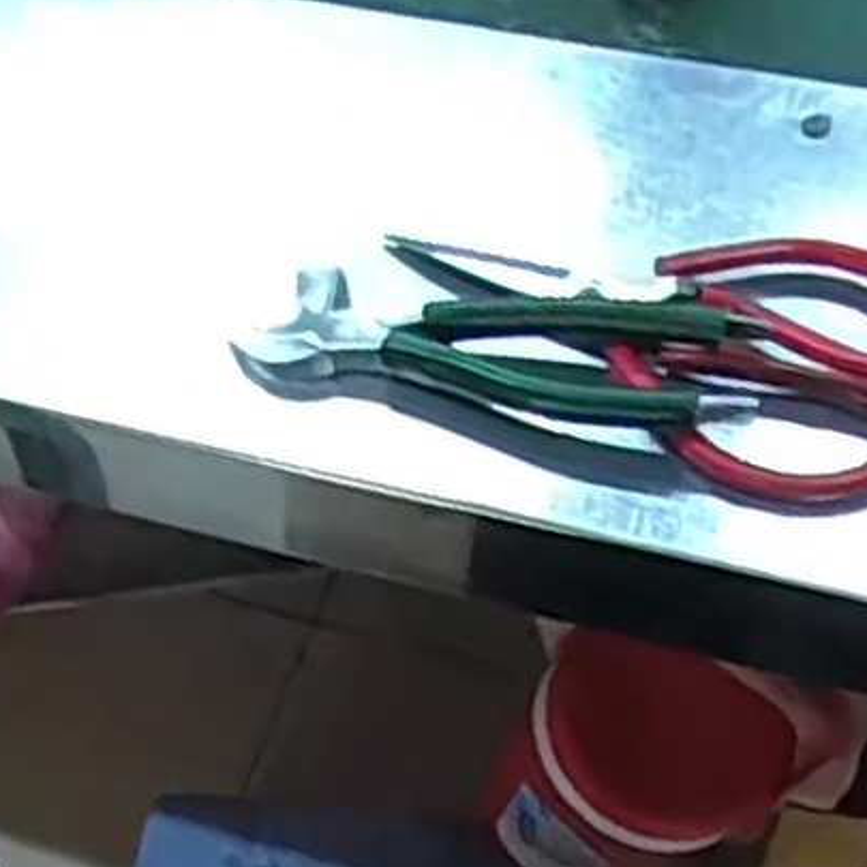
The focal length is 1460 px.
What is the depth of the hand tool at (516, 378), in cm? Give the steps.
Edge pixels: (234, 351), (705, 391)
Actual size across the line of sight ≈ 16.5 cm
Size in pixels = √((705 - 234)² + (391 - 351)²) = 473 px
Depth = focal length · actual size / size in pixels = 1460 · 16.5 / 473 = 50.9 cm
